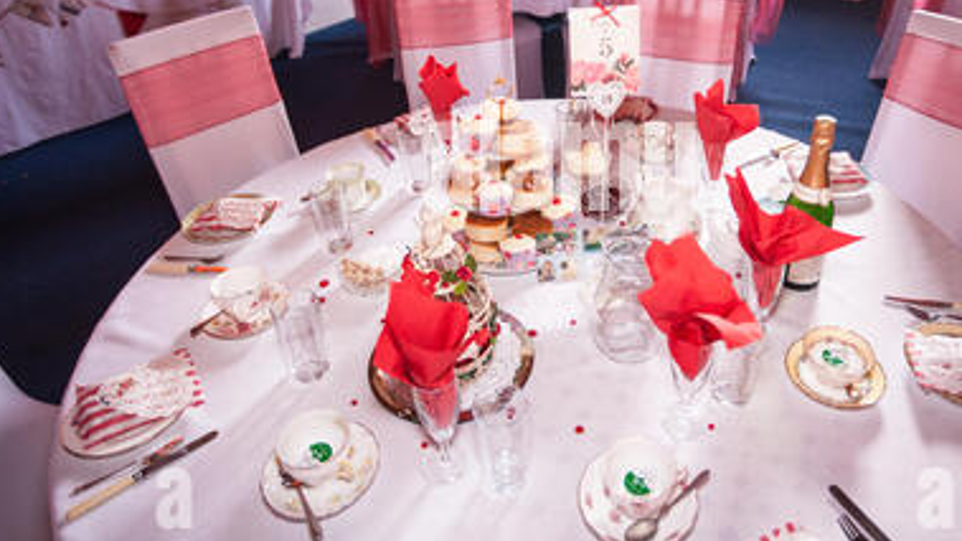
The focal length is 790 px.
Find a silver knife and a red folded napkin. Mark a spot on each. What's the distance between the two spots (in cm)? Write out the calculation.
Silver knife: pixel (135, 478), depth ≈ 96.2 cm
Red folded napkin: pixel (694, 303), depth ≈ 92.8 cm
Offset in the image plane ≈ 70.5 cm
Depth offset = 96.2 - 92.8 = 3.4 cm
Distance = sqrt(offset in the image plane^2 + depth offset^2) = sqrt(70.5^2 + 3.4^2) = 70.6 cm
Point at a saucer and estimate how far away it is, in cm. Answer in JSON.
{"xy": [328, 488], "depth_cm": 94.6}
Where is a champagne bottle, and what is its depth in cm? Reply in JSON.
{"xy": [813, 199], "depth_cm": 128.3}
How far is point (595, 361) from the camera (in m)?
1.11
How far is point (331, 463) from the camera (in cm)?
94.0
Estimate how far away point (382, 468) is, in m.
0.97
